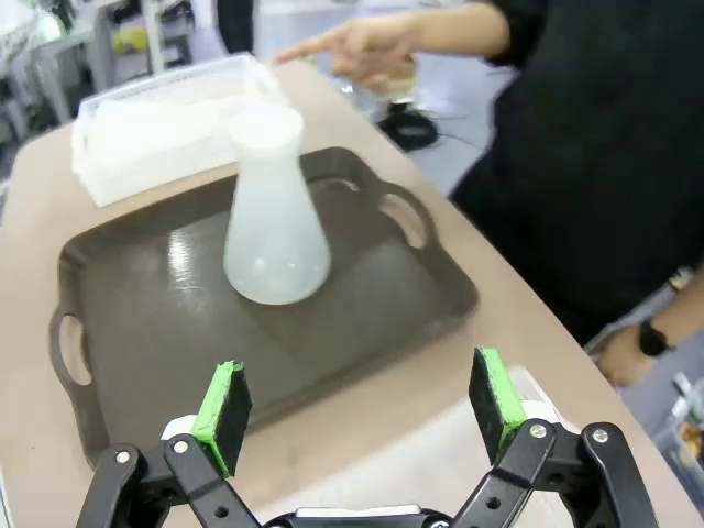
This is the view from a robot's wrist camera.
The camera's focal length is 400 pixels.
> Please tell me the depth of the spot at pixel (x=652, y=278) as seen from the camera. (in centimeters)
39.3 cm
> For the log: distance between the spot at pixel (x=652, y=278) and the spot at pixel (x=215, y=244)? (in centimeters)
52.6 cm
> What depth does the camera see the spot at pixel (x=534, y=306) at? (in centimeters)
41.2 cm
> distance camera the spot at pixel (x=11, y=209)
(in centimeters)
44.6 cm
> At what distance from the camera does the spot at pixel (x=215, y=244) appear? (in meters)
0.427 m
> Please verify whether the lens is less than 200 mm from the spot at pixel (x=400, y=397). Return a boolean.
false
